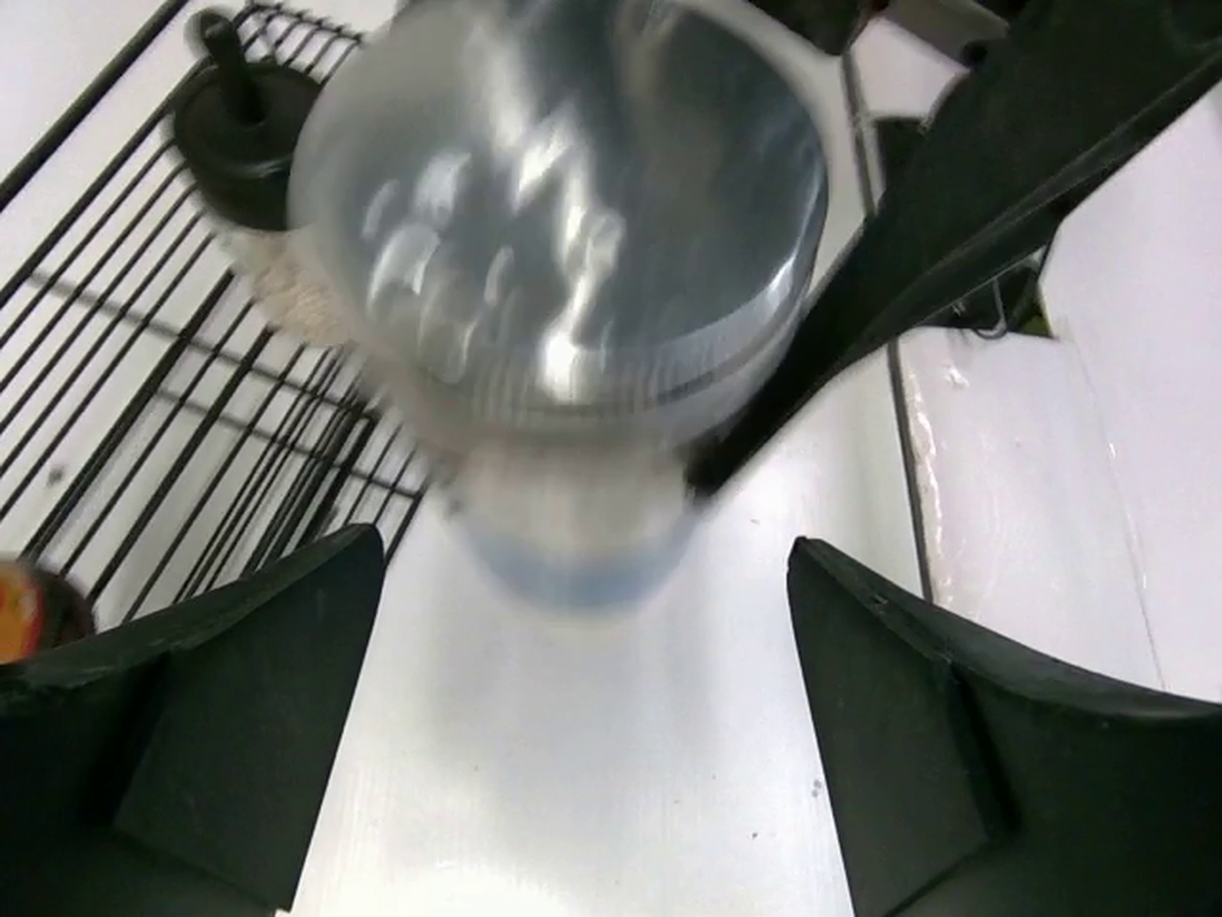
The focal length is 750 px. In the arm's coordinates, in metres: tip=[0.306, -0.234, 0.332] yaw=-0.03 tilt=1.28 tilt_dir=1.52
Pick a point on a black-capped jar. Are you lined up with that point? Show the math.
Black-capped jar: pixel (247, 144)
Spot straight below the gripper: (580, 549)
Gap right in the picture ≈ -0.117 m
Gap up in the picture ≈ 0.159 m
Picture right, in the arm's axes = (cos(yaw), sin(yaw)) = (cos(-0.03), sin(-0.03)) = (1.000, -0.030)
Picture up, in the arm's axes = (-sin(yaw), cos(yaw)) = (0.030, 1.000)
Move = gap right · picture right + gap up · picture up = -0.117 · (1.000, -0.030) + 0.159 · (0.030, 1.000) = (-0.112, 0.163) m
Target = tip + move = (0.306, -0.234) + (-0.112, 0.163) = (0.194, -0.071) m
Distance to move = √((-0.112)² + 0.163²) = 0.198 m
Lined up (within 0.02 m)? 0.198 ≥ 0.02, so no
